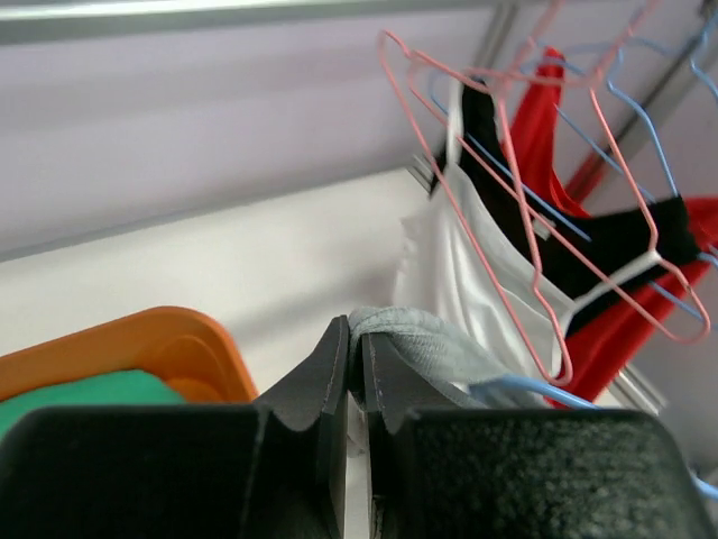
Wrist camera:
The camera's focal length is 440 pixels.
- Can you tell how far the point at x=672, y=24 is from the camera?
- ~18.5 inches
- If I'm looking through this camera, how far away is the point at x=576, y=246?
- ~16.3 inches
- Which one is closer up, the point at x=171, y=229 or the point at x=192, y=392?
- the point at x=192, y=392
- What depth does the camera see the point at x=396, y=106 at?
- ~31.1 inches
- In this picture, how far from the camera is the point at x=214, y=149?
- ~26.3 inches
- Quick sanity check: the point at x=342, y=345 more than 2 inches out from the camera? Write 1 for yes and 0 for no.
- 1
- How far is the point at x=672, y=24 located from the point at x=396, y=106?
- ~16.6 inches
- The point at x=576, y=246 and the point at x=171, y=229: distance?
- ~23.1 inches
